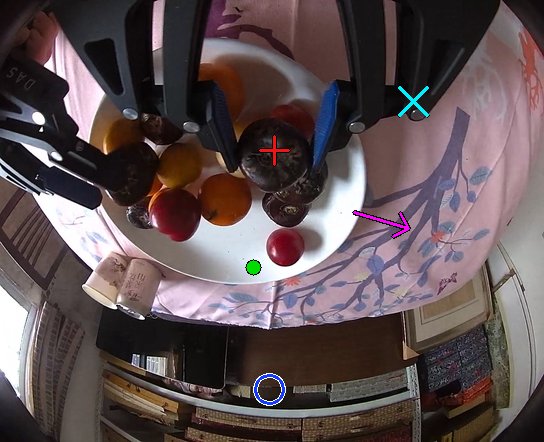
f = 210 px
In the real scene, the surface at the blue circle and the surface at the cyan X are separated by 1.173 meters, point to point.
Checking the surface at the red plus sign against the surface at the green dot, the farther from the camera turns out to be the surface at the green dot.
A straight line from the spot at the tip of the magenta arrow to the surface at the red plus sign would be 0.206 meters long.
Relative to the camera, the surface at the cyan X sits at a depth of 0.056 meters.
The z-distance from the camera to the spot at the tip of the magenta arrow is 0.219 meters.
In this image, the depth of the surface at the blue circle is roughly 0.792 meters.
